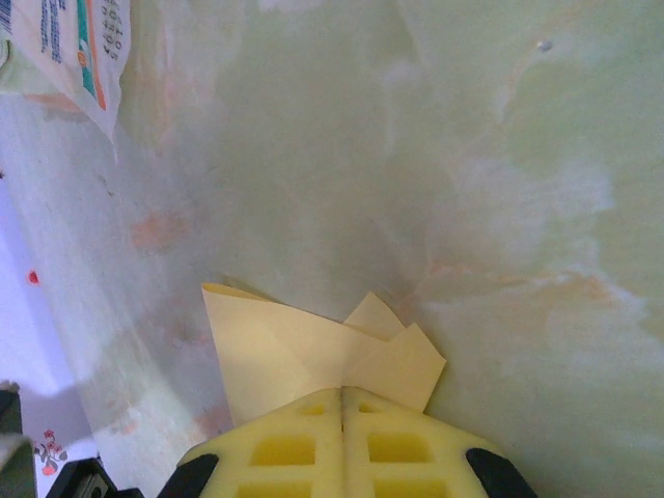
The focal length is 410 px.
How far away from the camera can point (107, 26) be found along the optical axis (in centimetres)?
12.7

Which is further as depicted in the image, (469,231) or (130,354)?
(130,354)

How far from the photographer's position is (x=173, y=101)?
0.391 feet

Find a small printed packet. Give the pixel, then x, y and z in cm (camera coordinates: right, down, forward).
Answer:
(73, 53), at (-10.3, -7.7, 15.8)

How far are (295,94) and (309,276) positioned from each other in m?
0.039

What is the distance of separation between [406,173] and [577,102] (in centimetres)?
2.6

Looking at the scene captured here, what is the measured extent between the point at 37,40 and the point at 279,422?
188 millimetres

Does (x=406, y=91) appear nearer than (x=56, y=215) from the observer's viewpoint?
Yes

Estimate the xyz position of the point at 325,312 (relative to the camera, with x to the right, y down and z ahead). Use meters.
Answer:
(-0.002, 0.014, 0.092)

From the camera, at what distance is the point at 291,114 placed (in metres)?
0.083

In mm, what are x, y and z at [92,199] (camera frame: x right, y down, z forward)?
(-134, -28, 221)

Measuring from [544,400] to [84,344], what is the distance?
0.446m

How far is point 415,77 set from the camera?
0.060 m

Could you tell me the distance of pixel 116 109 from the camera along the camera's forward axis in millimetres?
140

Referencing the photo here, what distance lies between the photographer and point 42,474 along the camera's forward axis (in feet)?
2.051

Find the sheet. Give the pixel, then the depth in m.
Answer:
(281, 343), 0.106 m

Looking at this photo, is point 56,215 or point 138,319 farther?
point 56,215

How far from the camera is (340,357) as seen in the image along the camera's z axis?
0.090 m

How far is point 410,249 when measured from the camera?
2.74 inches
